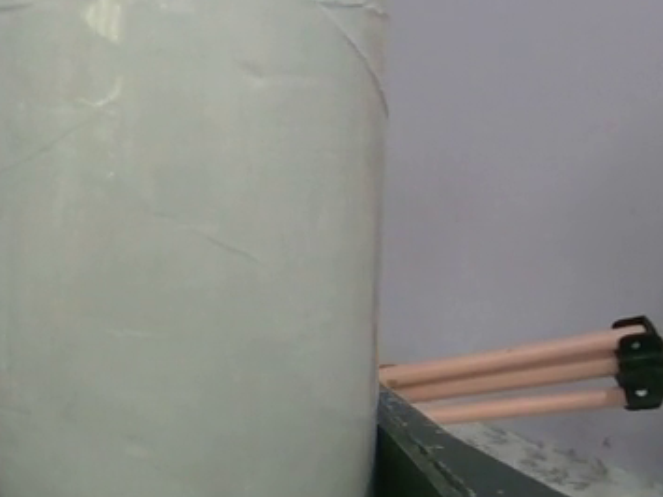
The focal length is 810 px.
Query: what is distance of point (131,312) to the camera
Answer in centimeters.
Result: Approximately 8.7 cm.
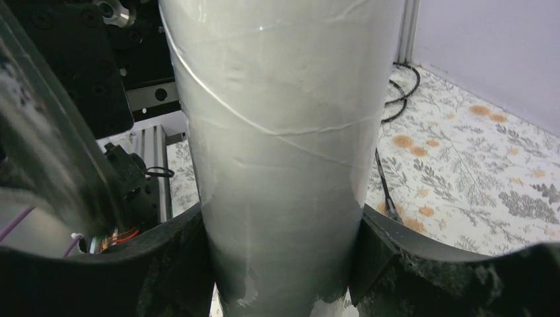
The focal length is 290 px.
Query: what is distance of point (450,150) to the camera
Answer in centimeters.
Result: Approximately 53.5 cm.
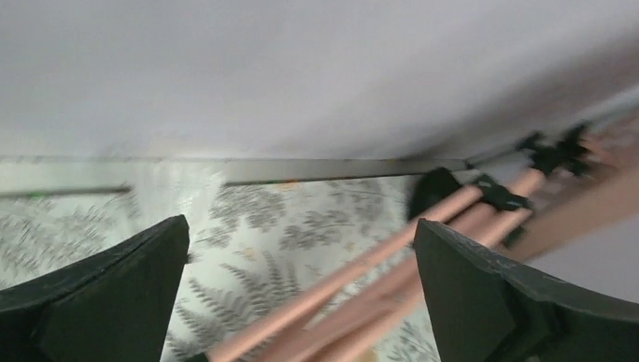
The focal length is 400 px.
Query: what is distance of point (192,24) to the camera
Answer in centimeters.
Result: Approximately 15.9 cm.
